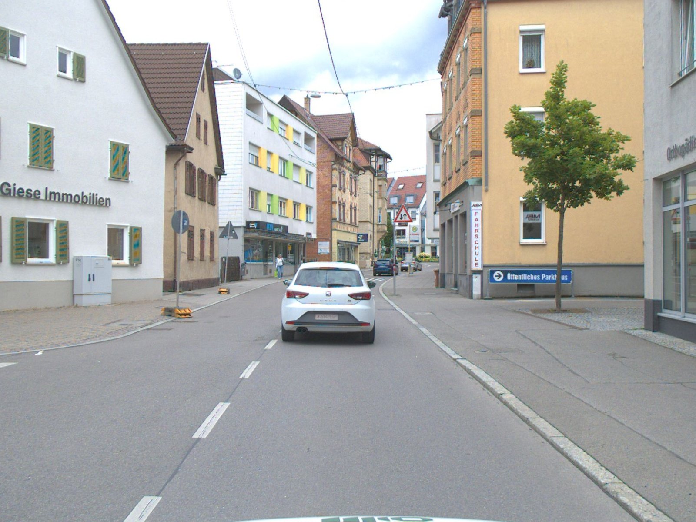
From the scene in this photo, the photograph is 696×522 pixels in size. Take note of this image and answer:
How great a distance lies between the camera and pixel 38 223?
19.5 metres

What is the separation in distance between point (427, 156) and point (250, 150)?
45.1ft

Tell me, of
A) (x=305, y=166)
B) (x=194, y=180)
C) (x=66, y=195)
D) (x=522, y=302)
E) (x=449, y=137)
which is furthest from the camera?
(x=305, y=166)

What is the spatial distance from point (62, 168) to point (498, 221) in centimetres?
1556

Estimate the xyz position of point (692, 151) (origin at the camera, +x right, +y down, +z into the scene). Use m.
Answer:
(5.86, -1.78, 11.99)

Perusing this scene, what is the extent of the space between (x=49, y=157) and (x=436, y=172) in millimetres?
26144

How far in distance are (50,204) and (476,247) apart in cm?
1513

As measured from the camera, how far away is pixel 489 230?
26.9 metres

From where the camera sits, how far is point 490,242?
2690cm

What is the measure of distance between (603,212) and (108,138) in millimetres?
17730

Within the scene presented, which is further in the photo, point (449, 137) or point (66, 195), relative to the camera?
point (449, 137)

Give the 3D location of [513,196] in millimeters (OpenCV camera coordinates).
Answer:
(6302, -2334, 26767)

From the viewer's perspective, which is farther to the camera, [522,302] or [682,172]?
[522,302]

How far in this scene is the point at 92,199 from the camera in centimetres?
2107

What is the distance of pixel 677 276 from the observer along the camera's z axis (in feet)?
45.7

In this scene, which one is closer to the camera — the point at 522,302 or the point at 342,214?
the point at 522,302

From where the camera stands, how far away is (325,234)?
2849 inches

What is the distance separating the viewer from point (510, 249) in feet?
87.9

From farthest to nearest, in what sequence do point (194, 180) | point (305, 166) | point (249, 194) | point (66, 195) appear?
point (305, 166) → point (249, 194) → point (194, 180) → point (66, 195)

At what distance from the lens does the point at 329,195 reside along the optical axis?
72.3 metres

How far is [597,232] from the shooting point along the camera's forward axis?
2642cm

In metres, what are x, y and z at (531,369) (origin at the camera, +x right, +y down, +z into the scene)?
(2.50, 1.41, 9.60)

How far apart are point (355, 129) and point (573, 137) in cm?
6004
